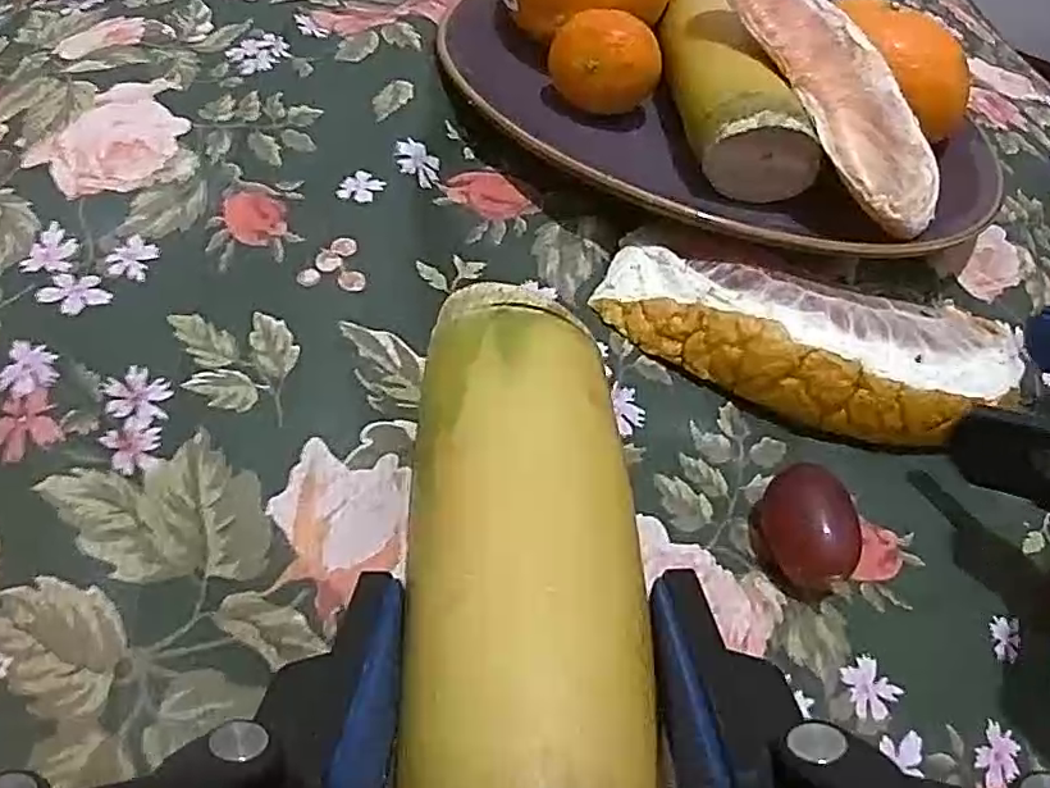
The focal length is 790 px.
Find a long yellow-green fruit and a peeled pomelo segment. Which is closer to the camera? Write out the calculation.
Long yellow-green fruit: at (528, 739), depth ~ 8.2 cm
Peeled pomelo segment: at (854, 103), depth ~ 19.1 cm
Depths: 8.2 < 19.1
Closer to the camera: long yellow-green fruit
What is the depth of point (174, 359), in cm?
14.4
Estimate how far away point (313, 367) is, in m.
0.153
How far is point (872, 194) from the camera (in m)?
0.176
